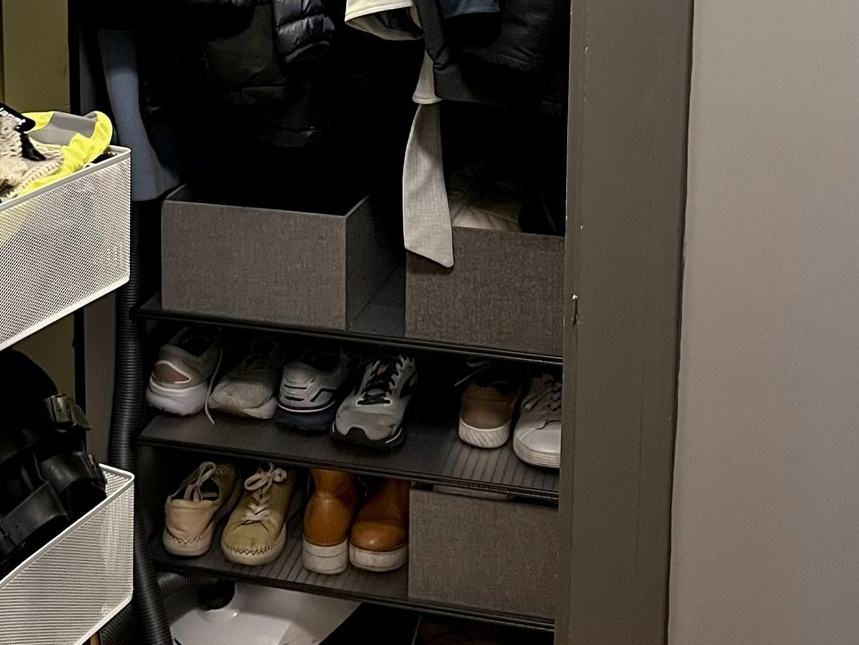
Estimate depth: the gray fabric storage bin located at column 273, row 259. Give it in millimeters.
Looks like 3006 mm.

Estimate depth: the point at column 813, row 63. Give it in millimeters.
Looks like 1891 mm.

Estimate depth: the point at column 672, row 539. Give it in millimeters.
Looks like 1983 mm.

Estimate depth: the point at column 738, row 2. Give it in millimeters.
Looks like 1903 mm.

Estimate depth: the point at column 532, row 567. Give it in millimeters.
Looks like 2920 mm.

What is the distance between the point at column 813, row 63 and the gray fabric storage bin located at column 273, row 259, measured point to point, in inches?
About 48.4 in.

